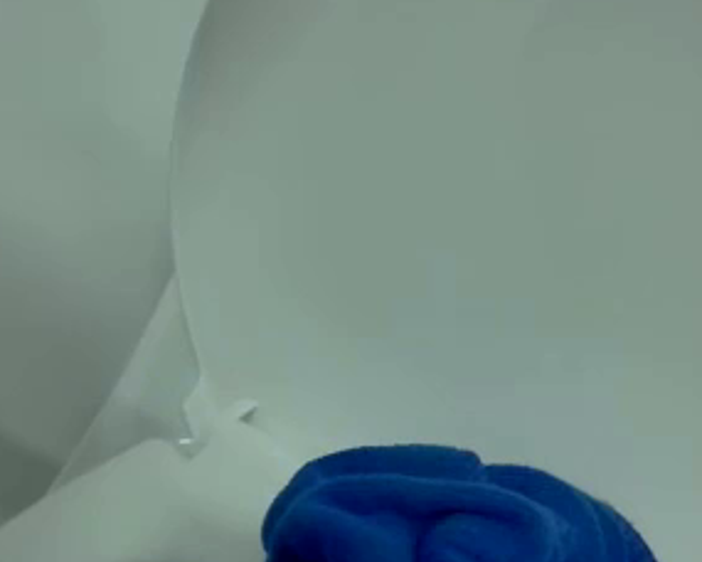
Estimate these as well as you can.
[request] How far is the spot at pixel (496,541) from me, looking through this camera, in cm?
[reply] It's 7.4 cm away.
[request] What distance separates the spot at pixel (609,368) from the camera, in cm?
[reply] 8.5 cm.
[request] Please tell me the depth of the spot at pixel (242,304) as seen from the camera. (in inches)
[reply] It's roughly 8.2 in from the lens.
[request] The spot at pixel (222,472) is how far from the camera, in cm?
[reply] The depth is 16.6 cm.
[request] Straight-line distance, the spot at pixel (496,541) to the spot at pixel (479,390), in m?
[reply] Roughly 0.051 m in a straight line.
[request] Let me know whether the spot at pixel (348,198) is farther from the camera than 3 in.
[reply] Yes.
